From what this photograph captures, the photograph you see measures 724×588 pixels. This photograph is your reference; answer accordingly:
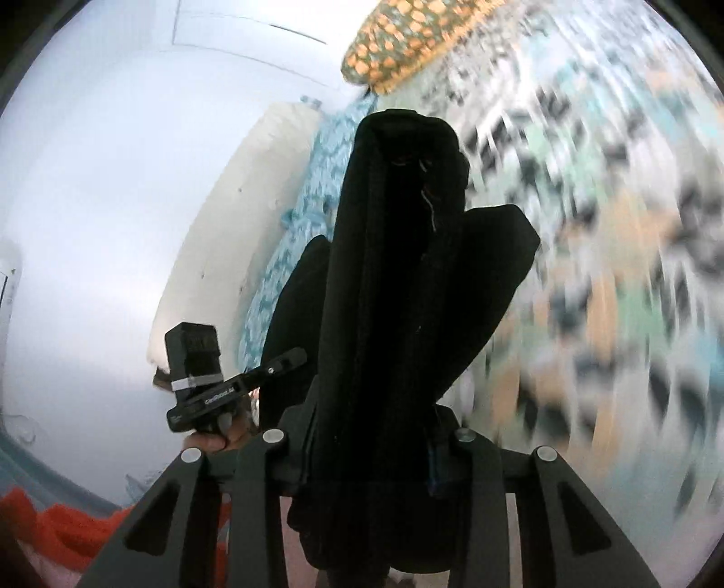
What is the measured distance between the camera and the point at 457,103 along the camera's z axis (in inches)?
18.71

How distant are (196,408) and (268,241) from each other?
1.036 meters

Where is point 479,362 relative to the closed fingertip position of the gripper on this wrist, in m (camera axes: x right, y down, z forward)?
(0.114, 0.015, 0.130)

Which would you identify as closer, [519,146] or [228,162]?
[519,146]

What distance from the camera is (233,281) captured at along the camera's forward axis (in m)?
1.054

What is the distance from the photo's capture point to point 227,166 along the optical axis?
1091 millimetres

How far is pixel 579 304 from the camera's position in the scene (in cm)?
18.0

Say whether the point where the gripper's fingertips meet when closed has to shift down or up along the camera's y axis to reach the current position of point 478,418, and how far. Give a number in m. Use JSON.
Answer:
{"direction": "down", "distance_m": 0.061}

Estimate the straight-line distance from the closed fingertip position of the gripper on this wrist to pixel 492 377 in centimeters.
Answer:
16.1

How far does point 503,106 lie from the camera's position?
12.99 inches

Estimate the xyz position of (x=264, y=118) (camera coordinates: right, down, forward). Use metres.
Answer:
(-0.568, -1.084, 1.216)

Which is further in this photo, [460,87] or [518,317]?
[460,87]

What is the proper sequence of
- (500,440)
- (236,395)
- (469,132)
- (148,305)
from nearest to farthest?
(500,440)
(236,395)
(469,132)
(148,305)

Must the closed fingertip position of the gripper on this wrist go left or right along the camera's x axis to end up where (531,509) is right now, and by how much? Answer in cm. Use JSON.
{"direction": "right", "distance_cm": 4.5}

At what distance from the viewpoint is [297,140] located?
1.288m

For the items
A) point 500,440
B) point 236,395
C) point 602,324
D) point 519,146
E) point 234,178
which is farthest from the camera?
point 234,178

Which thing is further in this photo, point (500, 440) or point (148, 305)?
point (148, 305)

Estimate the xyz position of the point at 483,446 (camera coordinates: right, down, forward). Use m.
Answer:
(0.035, 0.040, 0.070)

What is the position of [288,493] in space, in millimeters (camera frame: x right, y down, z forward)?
(-21, 51, 64)

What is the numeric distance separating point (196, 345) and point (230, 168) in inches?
47.60

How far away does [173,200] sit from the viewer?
104.0 cm

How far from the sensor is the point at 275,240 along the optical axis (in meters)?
1.154

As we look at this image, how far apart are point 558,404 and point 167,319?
125.0 centimetres

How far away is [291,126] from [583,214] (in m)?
1.581

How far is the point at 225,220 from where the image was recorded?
1063 millimetres

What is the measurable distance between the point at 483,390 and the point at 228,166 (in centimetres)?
138.5

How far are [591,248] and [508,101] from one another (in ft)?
1.079
